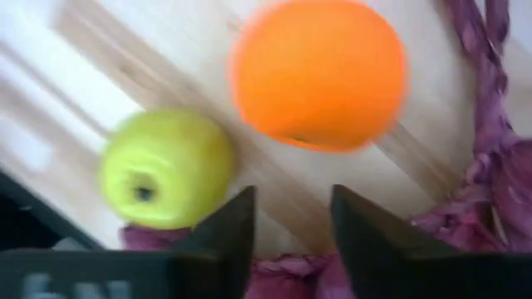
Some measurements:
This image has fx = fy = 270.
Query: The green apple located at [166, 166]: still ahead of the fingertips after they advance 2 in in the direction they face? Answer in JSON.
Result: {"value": false}
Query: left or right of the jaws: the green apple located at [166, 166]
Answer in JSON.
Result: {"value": "left"}
